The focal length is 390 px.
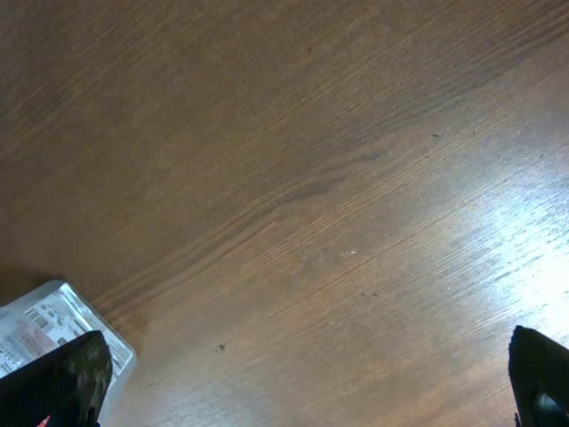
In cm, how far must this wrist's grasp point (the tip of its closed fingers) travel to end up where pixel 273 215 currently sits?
24.2

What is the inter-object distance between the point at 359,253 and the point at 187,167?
16.6 centimetres

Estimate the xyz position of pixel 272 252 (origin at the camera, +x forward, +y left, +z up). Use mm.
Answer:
(342, 11, -34)

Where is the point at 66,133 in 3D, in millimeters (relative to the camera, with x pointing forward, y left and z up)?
(328, 184, 68)

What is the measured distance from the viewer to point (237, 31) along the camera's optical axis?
0.985ft

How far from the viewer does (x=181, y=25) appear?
0.990ft

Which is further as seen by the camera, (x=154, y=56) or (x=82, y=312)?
(x=82, y=312)

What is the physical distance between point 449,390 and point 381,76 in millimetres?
299

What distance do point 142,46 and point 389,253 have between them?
26.6 centimetres

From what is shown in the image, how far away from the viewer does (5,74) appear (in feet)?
1.05

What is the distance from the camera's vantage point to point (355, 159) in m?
0.32

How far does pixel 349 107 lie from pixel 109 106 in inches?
7.75

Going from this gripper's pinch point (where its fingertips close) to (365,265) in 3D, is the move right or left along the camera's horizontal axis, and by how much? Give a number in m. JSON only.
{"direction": "right", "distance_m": 0.070}

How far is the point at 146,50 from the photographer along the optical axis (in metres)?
0.31

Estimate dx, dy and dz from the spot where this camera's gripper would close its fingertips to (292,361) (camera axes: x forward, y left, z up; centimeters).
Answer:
(27.3, -0.5, -10.7)

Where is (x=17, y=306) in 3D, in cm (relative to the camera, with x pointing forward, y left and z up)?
(30.6, 21.0, -7.3)

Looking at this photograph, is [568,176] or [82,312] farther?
[82,312]

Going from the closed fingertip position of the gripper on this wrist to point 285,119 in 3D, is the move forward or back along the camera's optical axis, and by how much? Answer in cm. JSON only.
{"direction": "forward", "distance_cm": 21.9}

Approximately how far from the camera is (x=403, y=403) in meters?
0.37

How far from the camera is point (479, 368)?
35.8 cm

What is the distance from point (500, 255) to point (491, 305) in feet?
0.16

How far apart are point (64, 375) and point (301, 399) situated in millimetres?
347

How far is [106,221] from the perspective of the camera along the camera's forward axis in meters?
0.34

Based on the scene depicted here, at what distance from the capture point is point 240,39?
11.87 inches
